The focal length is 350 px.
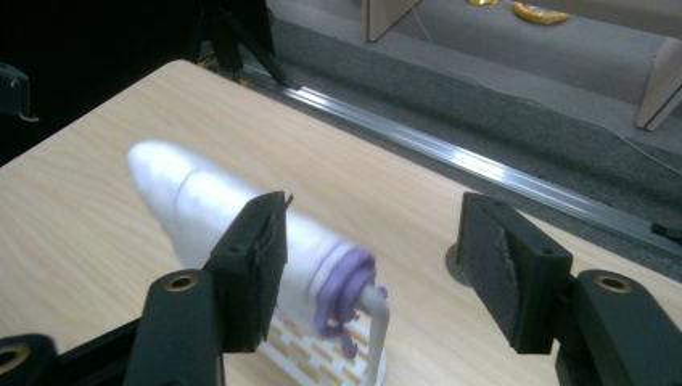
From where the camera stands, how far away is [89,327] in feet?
1.068

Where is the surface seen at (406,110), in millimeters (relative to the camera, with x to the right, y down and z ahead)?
(267, -336, 1418)

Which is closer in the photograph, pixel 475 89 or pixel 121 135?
pixel 121 135

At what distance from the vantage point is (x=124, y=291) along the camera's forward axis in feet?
1.129

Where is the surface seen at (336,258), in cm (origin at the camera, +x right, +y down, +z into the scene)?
(-0.1, 2.6, 14.2)

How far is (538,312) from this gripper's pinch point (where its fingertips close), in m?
0.055

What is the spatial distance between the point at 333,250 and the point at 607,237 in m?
1.240

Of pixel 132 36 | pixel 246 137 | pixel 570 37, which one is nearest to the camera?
pixel 246 137

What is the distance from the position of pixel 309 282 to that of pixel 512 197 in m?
1.183

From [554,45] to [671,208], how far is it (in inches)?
36.79

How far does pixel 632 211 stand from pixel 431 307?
114.3 centimetres

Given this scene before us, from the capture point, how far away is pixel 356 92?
150.1cm

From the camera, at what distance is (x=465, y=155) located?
1.249m

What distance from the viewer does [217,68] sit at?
1578mm

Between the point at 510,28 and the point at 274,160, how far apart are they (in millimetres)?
1799

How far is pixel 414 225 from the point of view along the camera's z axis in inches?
14.62

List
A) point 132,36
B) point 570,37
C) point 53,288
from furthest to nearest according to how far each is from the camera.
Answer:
point 570,37 > point 132,36 > point 53,288

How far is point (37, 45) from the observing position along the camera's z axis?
904 mm

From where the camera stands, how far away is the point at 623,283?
6.4 centimetres

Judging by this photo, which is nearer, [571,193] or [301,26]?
[571,193]

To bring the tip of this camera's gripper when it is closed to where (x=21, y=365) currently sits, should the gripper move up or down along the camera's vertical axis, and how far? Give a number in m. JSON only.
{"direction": "down", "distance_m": 0.018}

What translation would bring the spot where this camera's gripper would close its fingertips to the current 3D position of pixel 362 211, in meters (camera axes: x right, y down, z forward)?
(0.016, 0.014, 0.272)

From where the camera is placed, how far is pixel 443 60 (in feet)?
5.266

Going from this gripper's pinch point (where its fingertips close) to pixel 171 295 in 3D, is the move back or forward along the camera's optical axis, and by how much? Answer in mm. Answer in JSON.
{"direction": "back", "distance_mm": 52}

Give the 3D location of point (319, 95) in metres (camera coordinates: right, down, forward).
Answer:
(-0.089, -0.409, 1.473)

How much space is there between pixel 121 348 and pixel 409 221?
13.12 inches
